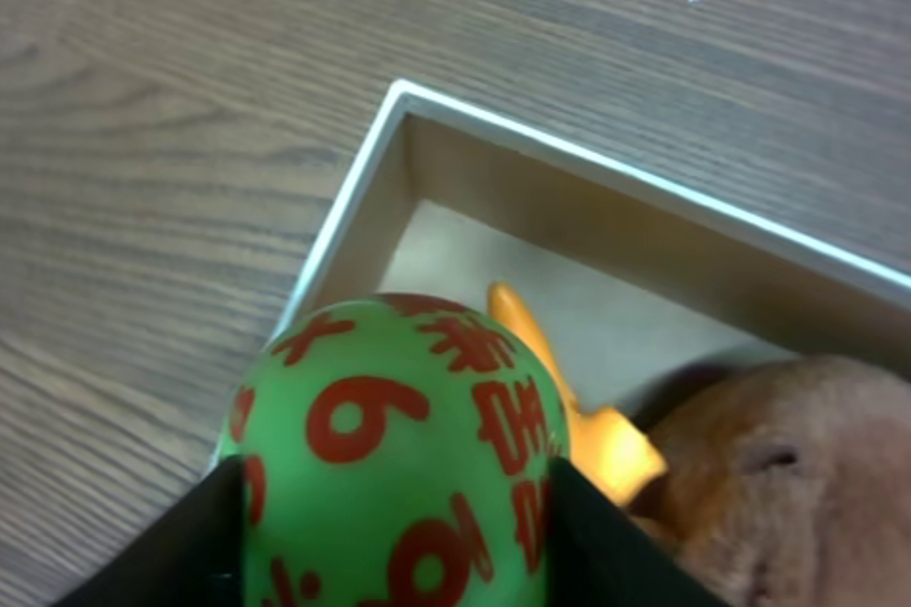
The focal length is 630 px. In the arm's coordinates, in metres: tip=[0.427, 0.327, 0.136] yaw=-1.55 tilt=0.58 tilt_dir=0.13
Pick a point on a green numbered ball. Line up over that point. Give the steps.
Green numbered ball: pixel (397, 430)
Spot straight below the gripper: (387, 494)
Error right in the picture ≈ 0.003 m
Error up in the picture ≈ 0.011 m
Picture right, in the arm's axes = (cos(yaw), sin(yaw)) = (cos(-1.55), sin(-1.55)) = (0.021, -1.000)
Picture up, in the arm's axes = (-sin(yaw), cos(yaw)) = (1.000, 0.021)
Move = error right × picture right + error up × picture up = 0.003 × (0.021, -1.000) + 0.011 × (1.000, 0.021) = (0.011, -0.003) m
New position = tip + move = (0.427, 0.327) + (0.011, -0.003) = (0.438, 0.324) m
Distance to move = √(0.011² + (-0.003)²) = 0.011 m
Lined up to begin with (within 0.02 m)? 0.011 < 0.02, so yes
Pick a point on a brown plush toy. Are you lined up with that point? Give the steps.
Brown plush toy: pixel (826, 505)
Spot straight below the gripper: (387, 494)
Error right in the picture ≈ 0.090 m
Error up in the picture ≈ -0.011 m
Picture right, in the arm's axes = (cos(yaw), sin(yaw)) = (cos(-1.55), sin(-1.55)) = (0.021, -1.000)
Picture up, in the arm's axes = (-sin(yaw), cos(yaw)) = (1.000, 0.021)
Move = error right × picture right + error up × picture up = 0.090 × (0.021, -1.000) + (-0.011) × (1.000, 0.021) = (-0.009, -0.090) m
New position = tip + move = (0.427, 0.327) + (-0.009, -0.090) = (0.418, 0.237) m
Distance to move = √((-0.009)² + (-0.090)²) = 0.090 m
Lined up (within 0.02 m)? 0.090 ≥ 0.02, so no
